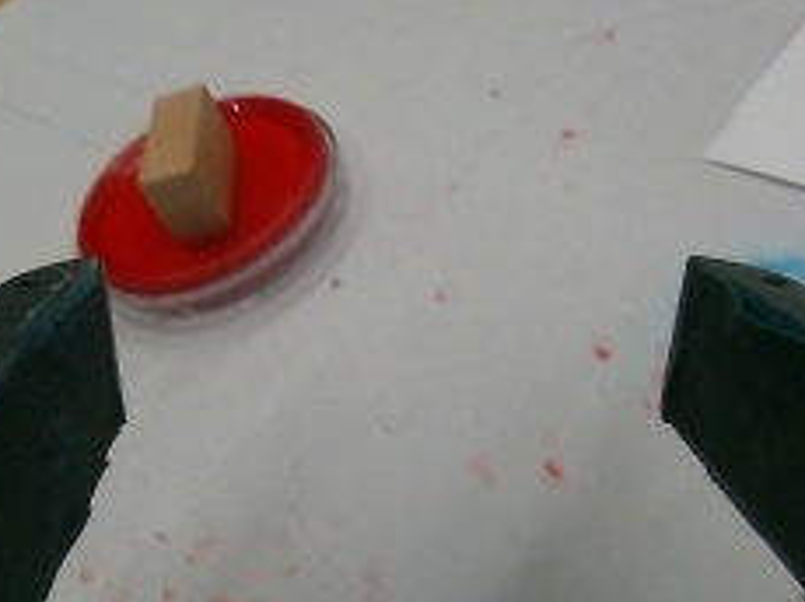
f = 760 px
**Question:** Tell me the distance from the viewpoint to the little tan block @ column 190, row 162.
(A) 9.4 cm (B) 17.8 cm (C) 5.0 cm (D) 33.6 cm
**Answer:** (B) 17.8 cm

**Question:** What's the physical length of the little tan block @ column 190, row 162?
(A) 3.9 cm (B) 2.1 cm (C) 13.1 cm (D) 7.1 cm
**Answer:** (A) 3.9 cm

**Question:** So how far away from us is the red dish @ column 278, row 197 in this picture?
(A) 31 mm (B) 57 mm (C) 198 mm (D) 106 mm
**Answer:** (C) 198 mm

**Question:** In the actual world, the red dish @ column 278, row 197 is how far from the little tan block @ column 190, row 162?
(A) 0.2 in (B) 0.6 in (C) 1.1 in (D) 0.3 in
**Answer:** (C) 1.1 in

